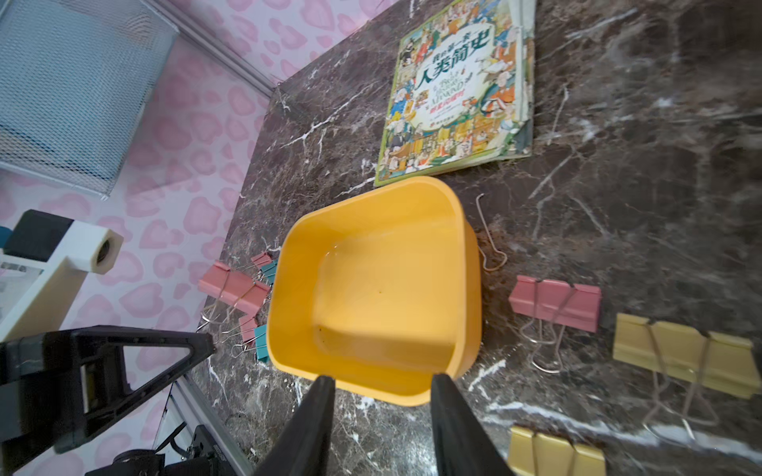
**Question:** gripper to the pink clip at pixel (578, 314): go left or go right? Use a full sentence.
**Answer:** The lateral correction needed for the pink clip at pixel (578, 314) is to the right.

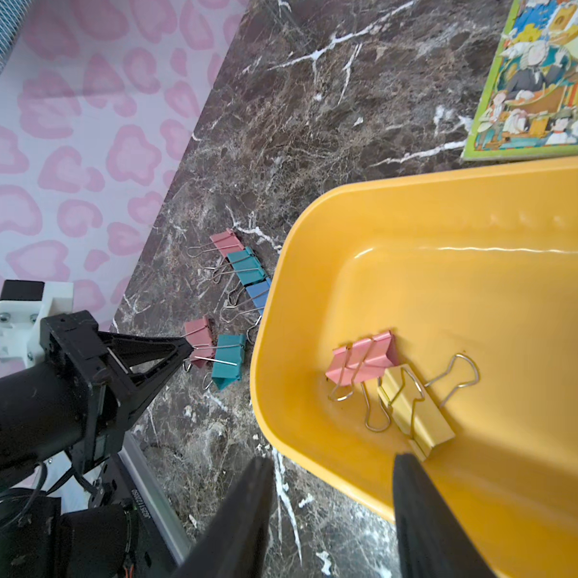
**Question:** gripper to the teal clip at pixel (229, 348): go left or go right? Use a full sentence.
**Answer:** The lateral correction needed for the teal clip at pixel (229, 348) is to the left.

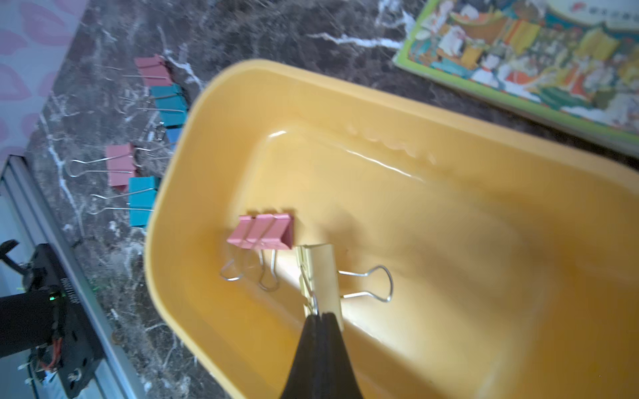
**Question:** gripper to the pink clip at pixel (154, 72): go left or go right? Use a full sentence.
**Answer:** The lateral correction needed for the pink clip at pixel (154, 72) is to the left.

